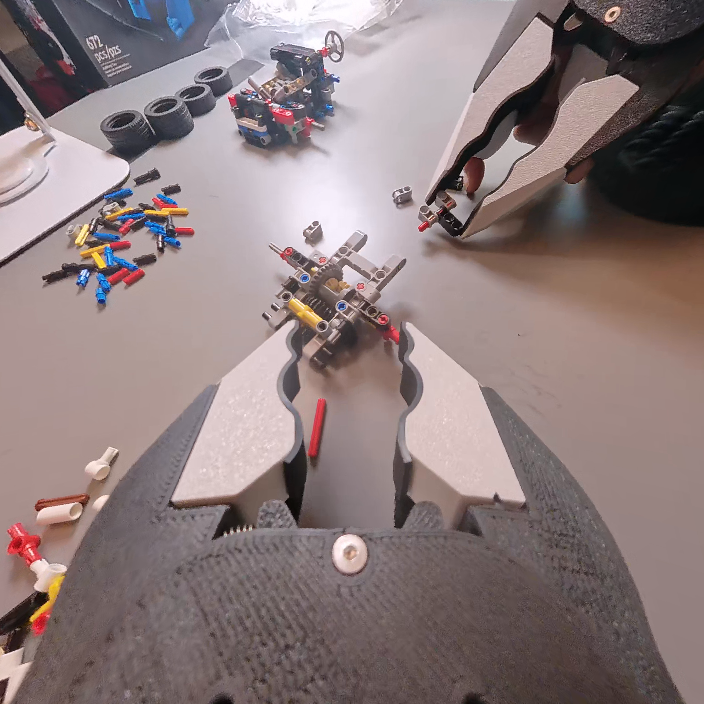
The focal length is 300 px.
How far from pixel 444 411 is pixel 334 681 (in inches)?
2.36

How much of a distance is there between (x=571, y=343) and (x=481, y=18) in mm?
498

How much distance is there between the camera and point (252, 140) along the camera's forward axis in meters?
0.299

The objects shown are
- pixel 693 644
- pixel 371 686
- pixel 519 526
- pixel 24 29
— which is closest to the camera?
pixel 371 686

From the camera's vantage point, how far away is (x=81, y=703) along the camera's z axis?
36mm

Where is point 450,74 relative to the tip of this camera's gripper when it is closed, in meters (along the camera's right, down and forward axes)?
(0.112, -0.300, 0.183)

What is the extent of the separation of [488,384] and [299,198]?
0.707ft

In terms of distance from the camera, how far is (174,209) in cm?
25.7

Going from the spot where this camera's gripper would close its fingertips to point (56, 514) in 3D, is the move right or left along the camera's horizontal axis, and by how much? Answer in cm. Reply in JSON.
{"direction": "left", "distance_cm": 14.5}

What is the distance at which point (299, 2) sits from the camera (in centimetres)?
37.3

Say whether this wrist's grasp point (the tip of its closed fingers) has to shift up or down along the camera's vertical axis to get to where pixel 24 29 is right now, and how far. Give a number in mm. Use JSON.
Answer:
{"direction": "up", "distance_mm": 381}

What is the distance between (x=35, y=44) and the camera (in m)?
0.375

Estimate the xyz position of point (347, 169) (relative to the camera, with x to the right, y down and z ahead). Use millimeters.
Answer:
(-4, -168, 271)

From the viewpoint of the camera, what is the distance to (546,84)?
175 mm

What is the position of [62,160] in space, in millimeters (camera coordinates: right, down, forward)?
(-308, -203, 314)

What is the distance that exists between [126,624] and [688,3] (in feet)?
0.921

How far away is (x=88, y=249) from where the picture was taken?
0.792ft

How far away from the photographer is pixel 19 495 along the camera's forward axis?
6.25 inches

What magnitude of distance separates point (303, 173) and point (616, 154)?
0.251 metres

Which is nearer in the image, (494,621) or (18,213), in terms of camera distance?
(494,621)

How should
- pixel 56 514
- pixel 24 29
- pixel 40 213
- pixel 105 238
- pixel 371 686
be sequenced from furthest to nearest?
pixel 24 29 → pixel 40 213 → pixel 105 238 → pixel 56 514 → pixel 371 686

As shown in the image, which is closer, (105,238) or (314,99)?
(105,238)

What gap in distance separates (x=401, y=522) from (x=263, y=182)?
291 millimetres

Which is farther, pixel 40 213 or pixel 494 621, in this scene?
pixel 40 213

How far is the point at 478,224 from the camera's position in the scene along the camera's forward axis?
19.9cm

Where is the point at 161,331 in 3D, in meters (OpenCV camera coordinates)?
(-0.131, -0.014, 0.203)

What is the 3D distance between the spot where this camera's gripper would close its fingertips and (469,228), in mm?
117
